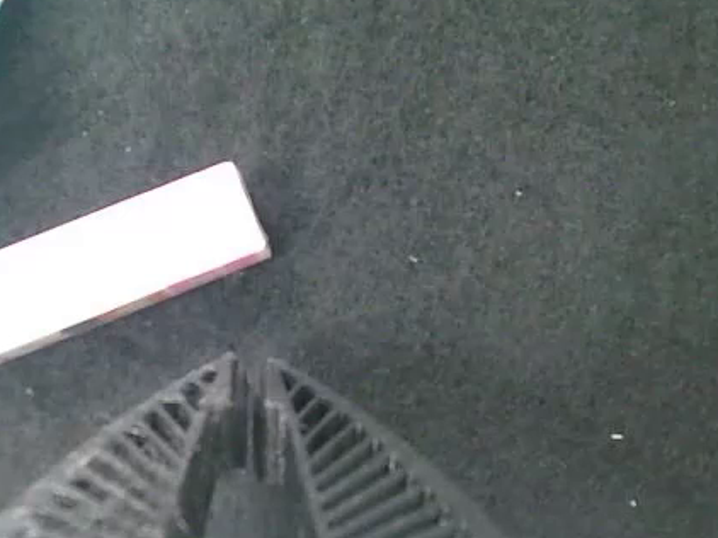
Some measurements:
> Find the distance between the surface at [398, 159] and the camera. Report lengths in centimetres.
Somewhere near 17.3 centimetres.
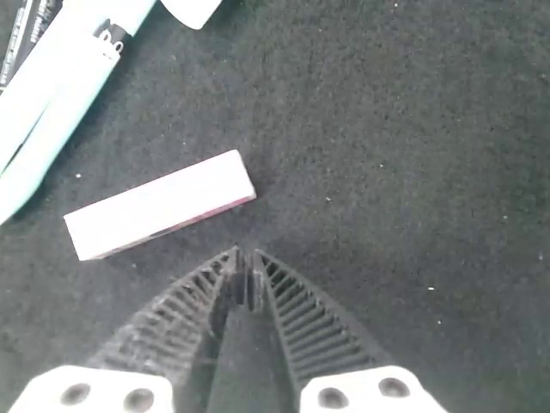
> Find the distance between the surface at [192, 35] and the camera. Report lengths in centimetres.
Somewhere near 17.7 centimetres.
